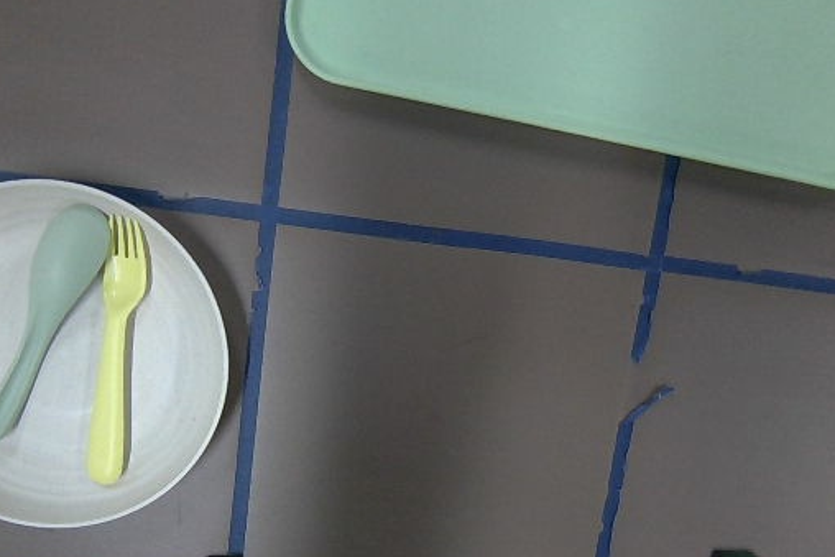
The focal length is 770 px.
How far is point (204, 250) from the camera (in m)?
0.46
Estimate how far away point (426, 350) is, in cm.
47.7
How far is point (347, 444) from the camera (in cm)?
48.3
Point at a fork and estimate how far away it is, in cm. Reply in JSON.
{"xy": [127, 278], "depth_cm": 44.0}
